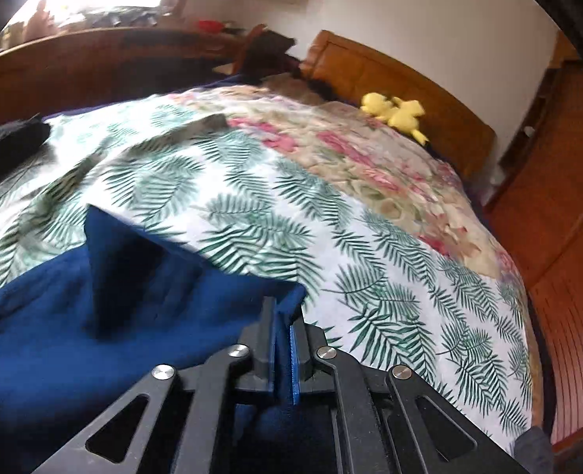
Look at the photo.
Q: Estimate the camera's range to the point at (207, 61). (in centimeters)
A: 118.7cm
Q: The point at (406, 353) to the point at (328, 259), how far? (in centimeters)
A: 17.4cm
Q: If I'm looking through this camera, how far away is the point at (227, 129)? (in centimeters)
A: 51.4cm
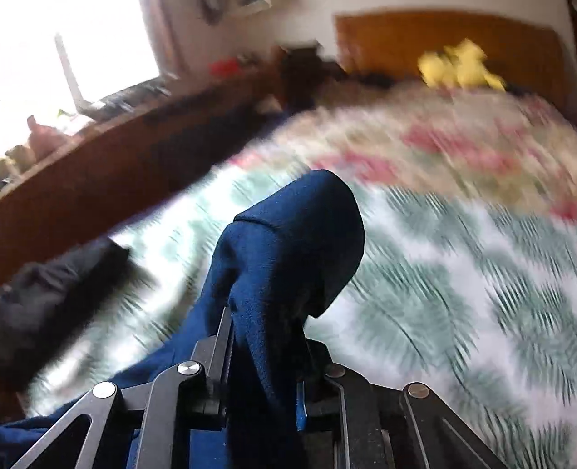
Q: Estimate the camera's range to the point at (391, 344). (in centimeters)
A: 28.4cm
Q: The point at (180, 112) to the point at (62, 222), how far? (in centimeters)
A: 74.8cm
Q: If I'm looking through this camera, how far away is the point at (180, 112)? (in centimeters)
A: 119.1cm
